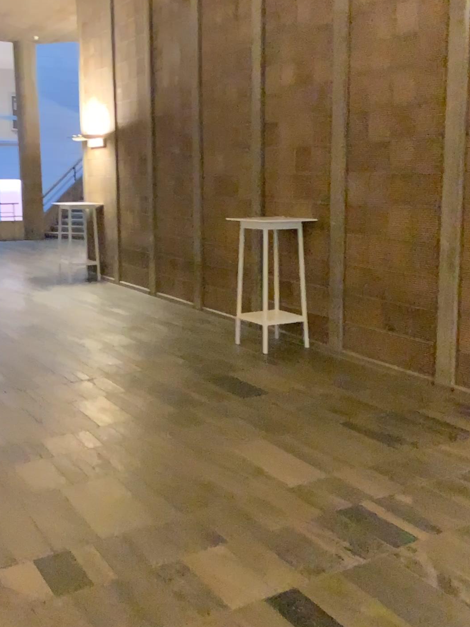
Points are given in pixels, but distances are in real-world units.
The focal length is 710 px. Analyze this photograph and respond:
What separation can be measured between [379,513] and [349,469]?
0.49 metres

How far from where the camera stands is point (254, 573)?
9.39ft

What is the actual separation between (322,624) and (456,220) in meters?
3.17

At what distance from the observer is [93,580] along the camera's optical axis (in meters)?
2.79

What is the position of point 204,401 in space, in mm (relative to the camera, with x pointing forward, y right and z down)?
(4872, -206, 596)

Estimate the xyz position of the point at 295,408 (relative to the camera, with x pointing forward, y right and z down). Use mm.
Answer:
(4772, 399, 626)

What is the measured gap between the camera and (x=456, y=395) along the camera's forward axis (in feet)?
16.5

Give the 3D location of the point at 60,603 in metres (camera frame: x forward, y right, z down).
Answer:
(2.64, -0.63, 1.05)

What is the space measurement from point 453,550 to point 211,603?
106cm

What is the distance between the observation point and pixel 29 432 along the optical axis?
4.30 m

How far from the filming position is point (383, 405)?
4849mm

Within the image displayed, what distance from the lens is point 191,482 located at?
3.65 metres

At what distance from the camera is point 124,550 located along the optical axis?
3007mm

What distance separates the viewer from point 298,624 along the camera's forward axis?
2559 mm

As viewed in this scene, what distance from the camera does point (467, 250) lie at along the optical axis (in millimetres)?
4920
